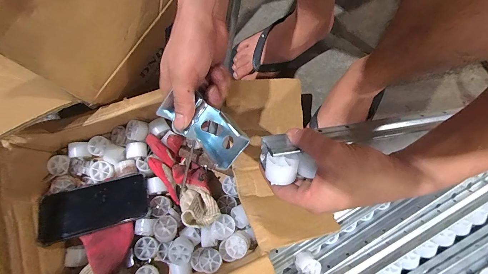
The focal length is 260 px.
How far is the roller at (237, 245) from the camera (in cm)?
40.1
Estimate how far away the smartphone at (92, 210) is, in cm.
41.5
